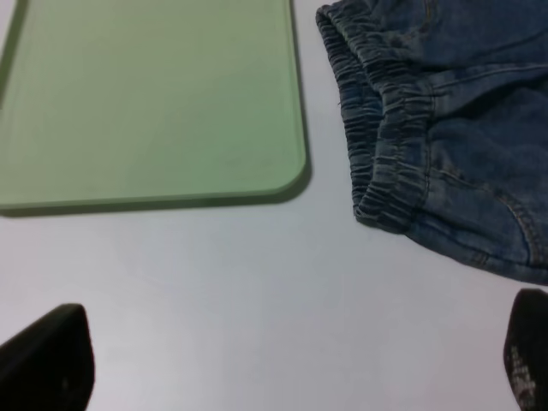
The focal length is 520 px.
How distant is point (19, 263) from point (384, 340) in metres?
0.25

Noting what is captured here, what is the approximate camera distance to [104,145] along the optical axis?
410 millimetres

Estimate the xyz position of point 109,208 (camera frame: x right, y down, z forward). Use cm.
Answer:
(-12.0, 0.3, 38.3)

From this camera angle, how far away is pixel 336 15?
479mm

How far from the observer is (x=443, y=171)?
1.317 feet

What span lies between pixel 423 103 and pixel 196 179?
19.5 centimetres

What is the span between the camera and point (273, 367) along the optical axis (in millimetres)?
325

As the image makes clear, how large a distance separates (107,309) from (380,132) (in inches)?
9.59

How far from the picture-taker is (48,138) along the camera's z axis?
41.7 centimetres

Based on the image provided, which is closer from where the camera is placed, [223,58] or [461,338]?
[461,338]

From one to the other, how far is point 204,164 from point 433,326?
0.20 metres

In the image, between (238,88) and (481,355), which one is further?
(238,88)

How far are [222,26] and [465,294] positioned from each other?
312 millimetres

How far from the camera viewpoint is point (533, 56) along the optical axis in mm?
456

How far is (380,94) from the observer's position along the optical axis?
0.43 metres

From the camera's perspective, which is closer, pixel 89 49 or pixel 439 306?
pixel 439 306

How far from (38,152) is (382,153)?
0.27m

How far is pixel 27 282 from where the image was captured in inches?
13.97

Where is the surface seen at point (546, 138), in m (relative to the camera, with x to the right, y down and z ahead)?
(0.219, -0.053, 0.419)

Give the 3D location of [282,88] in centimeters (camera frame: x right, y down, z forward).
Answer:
(0.8, -9.8, 44.1)

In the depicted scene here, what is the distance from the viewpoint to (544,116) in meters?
0.43
